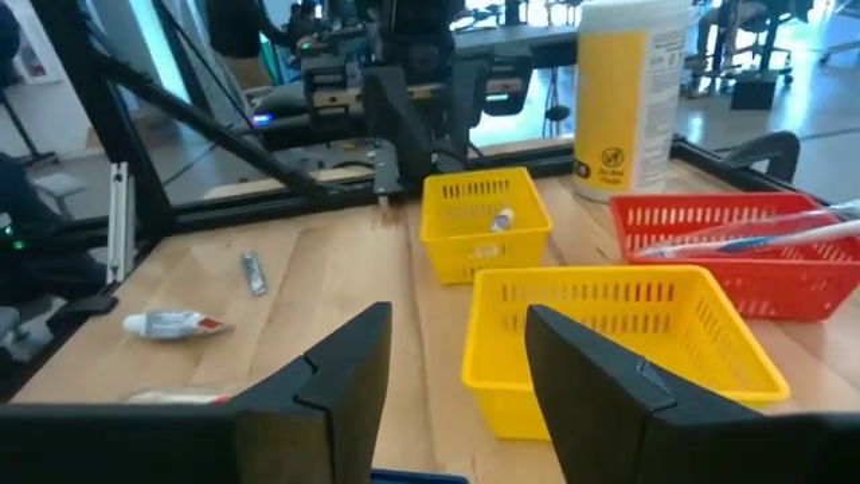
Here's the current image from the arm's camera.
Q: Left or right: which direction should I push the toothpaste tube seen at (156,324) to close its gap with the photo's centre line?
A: right
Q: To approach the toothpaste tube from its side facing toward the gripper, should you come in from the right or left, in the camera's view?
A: right
